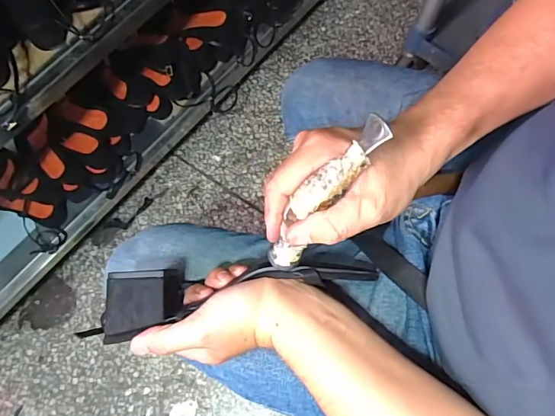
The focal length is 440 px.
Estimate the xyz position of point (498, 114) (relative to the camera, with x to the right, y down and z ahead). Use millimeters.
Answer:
(162, -69, 325)

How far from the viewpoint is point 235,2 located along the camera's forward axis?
97.2cm

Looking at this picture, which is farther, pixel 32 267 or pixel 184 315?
pixel 32 267

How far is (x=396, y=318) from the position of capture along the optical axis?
39.3 centimetres

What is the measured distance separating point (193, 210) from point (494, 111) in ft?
2.678

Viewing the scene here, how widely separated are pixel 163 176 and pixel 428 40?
688 mm

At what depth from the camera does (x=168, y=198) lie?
1059mm

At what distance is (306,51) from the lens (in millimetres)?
1190

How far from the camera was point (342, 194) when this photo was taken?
0.306m

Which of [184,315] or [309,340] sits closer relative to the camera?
[309,340]

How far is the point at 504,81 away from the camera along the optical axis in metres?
0.312

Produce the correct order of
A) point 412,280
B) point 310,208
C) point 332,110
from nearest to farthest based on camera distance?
point 310,208 → point 412,280 → point 332,110

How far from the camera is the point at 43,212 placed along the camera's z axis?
0.848 m

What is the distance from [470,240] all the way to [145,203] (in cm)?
86.6

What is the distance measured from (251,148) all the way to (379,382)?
0.852 m

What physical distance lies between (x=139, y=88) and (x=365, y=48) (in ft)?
2.056

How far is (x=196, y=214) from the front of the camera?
1.047 metres

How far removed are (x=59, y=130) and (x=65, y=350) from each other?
0.467 m

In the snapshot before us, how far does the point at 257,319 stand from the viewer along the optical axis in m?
0.334

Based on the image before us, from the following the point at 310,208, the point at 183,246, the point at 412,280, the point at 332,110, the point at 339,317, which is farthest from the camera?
the point at 332,110

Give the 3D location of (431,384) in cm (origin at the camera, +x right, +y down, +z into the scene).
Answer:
(10.8, 12.4, 30.9)

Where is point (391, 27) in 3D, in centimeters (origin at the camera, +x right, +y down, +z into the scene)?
(31.2, -49.3, 120.9)

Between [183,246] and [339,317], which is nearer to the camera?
[339,317]
